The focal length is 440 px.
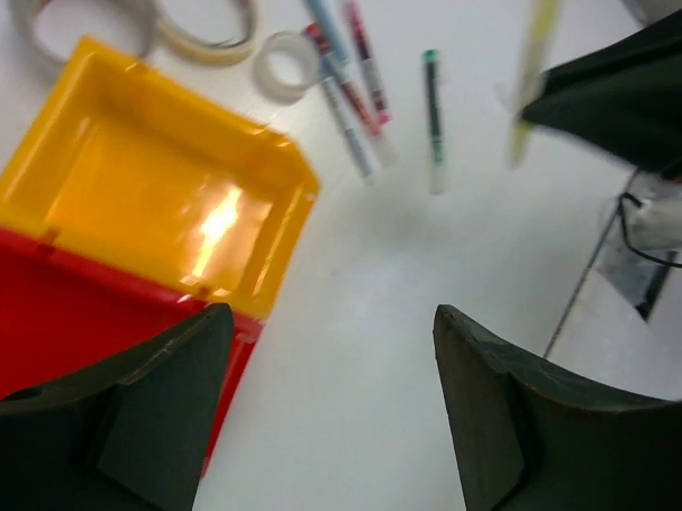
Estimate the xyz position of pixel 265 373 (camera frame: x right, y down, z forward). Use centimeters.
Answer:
(-6.2, 9.8, 36.2)

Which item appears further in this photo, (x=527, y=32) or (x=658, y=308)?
(x=658, y=308)

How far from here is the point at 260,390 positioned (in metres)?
0.359

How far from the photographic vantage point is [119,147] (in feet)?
1.060

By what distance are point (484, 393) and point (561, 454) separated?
33mm

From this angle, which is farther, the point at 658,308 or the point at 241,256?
the point at 658,308

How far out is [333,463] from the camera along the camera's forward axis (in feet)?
1.249

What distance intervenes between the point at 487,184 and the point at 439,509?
13.01 inches

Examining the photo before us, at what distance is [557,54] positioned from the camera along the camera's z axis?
505 millimetres

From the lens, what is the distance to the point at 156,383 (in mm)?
93

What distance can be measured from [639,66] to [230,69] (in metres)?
0.286

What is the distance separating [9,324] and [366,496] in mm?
317

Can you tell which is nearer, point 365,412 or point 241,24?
point 241,24

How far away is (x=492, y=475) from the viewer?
88 mm

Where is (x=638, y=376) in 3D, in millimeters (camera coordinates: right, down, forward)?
(375, 153, 538)

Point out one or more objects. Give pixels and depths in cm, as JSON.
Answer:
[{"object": "red bin", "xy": [42, 327], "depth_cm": 30.0}]

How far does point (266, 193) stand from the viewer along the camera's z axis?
0.363m

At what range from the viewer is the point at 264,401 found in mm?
360
